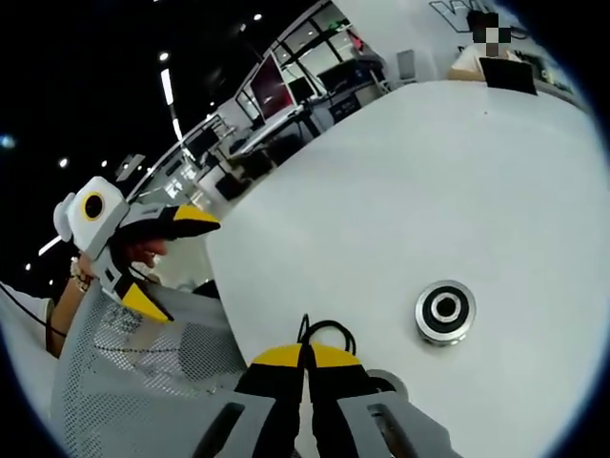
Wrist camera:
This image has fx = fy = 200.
Estimate the distance between the camera and point (252, 121). Use inches. Use a full sentence.
In camera coordinates, point (252, 121) has a depth of 170.9 inches.
Which is nearer to the camera, would you say: point (210, 247) or point (254, 238)? Use a full sentence.
In this photo, of point (210, 247) and point (254, 238), the one closer to the camera is point (254, 238).
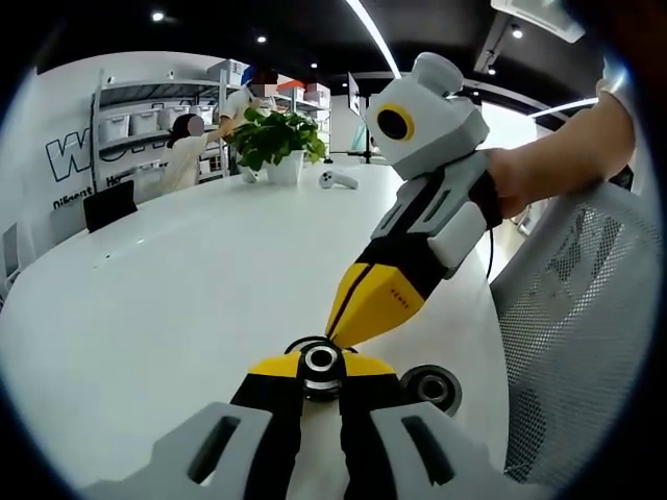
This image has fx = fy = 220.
Estimate the distance between the camera and the small metal wheel located at (319, 360). Use inches. Use a full sentence.
In camera coordinates, the small metal wheel located at (319, 360) has a depth of 4.9 inches.
Which is nearer to the camera, would you say: point (323, 381) or point (381, 359)? Use a full sentence.
In this photo, of point (323, 381) and point (381, 359), the one closer to the camera is point (323, 381).
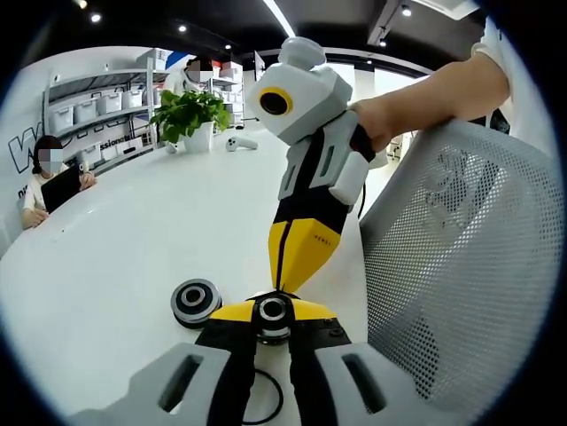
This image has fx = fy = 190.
Estimate the distance between the camera and the metal wheel located at (272, 312). Use inches. Use a full sentence.
In camera coordinates, the metal wheel located at (272, 312) has a depth of 4.7 inches.
Which is nearer to the camera, would you say: point (313, 184) or point (150, 89)? Use a full sentence.
In this photo, of point (313, 184) and point (150, 89), the one closer to the camera is point (313, 184).
